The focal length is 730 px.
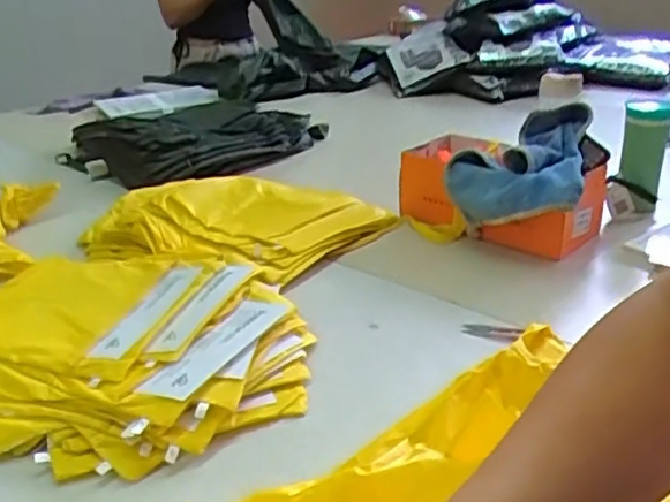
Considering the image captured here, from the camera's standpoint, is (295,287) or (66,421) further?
(295,287)

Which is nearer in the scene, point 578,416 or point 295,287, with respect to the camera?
point 578,416

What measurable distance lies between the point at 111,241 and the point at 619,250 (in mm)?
834

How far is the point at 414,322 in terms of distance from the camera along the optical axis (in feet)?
3.27

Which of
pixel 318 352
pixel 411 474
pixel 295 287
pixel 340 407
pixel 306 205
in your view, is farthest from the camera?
pixel 306 205

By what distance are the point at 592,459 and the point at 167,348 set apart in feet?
1.89

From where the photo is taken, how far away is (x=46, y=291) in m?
0.97

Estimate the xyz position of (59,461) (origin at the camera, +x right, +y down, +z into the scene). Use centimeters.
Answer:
(-26.9, 20.5, 70.5)

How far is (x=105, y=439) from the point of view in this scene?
0.72 m

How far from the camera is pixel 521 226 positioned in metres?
1.18

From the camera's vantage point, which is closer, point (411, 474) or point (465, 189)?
point (411, 474)

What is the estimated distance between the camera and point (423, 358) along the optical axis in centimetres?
92.9

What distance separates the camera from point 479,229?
122.4 centimetres

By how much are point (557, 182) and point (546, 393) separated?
80.9 cm

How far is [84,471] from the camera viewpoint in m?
0.70

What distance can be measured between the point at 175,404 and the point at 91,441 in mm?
90

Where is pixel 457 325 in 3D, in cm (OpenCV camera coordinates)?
(16.7, 10.2, 99.1)

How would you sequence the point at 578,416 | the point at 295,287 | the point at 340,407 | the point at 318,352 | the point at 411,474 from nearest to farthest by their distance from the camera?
the point at 578,416, the point at 411,474, the point at 340,407, the point at 318,352, the point at 295,287

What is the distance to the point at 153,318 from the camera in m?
0.90

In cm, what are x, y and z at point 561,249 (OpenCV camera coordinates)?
(37.1, -0.3, 119.5)

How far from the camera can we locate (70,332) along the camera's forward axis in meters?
0.87

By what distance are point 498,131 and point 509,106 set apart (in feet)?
0.33

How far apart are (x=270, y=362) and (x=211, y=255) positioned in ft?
0.90
